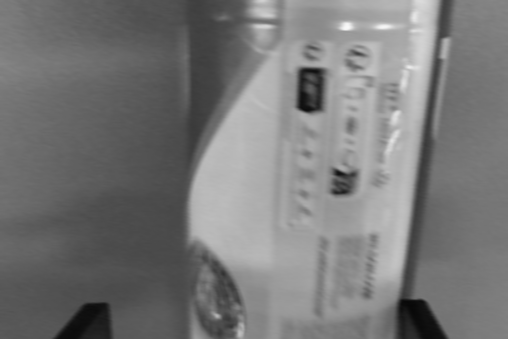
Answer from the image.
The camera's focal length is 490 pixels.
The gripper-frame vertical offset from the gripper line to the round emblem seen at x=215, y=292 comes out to 16 millimeters up.
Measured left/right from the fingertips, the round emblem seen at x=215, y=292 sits 10 millimeters left.
